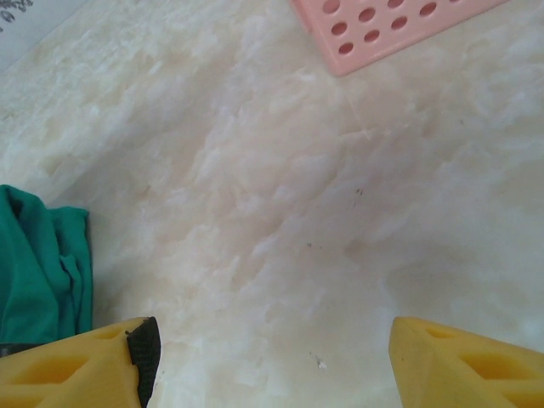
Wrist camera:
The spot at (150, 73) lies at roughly 12.2 in from the camera.
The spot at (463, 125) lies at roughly 6.5 in from the camera.
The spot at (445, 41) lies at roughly 7.3 in from the camera.
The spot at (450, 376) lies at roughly 2.5 in from the camera.
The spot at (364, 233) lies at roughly 6.7 in from the camera.
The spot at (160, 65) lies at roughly 12.1 in from the camera.
